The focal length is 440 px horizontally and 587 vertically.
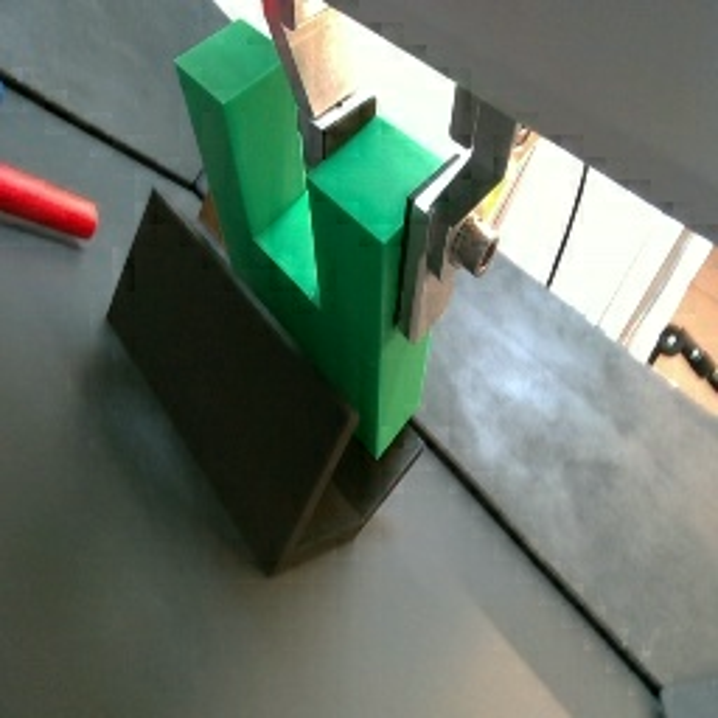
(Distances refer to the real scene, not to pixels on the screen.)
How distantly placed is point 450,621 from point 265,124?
16.7cm

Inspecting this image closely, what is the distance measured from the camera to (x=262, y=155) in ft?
0.532

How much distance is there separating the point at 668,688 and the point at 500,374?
0.198m

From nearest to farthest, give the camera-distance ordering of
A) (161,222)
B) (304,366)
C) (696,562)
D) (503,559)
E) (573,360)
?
(304,366)
(161,222)
(503,559)
(696,562)
(573,360)

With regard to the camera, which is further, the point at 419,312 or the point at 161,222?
the point at 161,222

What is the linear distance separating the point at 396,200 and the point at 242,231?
82mm

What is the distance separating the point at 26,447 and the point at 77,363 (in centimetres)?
4.4

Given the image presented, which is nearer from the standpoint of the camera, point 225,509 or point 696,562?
point 225,509

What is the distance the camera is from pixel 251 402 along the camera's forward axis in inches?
5.86

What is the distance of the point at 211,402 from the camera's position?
158mm

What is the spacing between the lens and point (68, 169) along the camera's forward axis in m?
0.301

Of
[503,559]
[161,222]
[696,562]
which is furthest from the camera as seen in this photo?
[696,562]

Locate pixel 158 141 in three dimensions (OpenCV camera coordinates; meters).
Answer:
(-0.207, -0.178, 0.469)

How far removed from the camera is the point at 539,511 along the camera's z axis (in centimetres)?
32.8

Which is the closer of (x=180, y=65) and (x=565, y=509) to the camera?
(x=180, y=65)

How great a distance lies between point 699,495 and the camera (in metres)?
0.339

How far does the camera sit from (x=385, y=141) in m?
0.130

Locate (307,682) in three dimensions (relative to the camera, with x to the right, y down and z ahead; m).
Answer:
(-0.012, 0.066, 0.119)

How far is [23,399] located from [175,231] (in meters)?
0.070

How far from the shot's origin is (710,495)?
33.9 centimetres

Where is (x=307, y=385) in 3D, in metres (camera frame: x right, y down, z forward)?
(-0.014, 0.006, 0.138)

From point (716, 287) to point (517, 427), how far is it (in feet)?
4.582

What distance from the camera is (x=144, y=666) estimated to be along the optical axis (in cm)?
9.6
